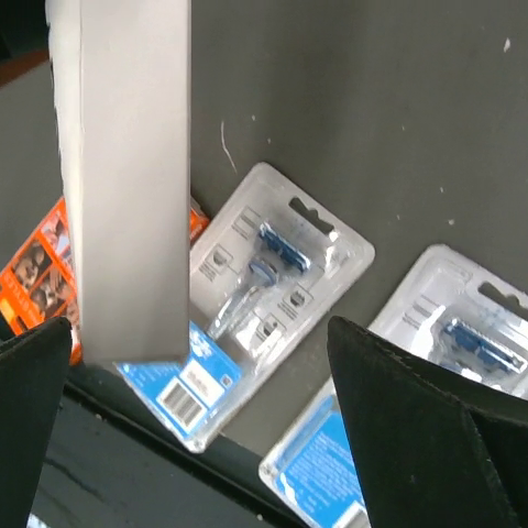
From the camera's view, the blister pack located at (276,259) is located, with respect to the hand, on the right.
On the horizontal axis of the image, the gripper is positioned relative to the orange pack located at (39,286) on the right.
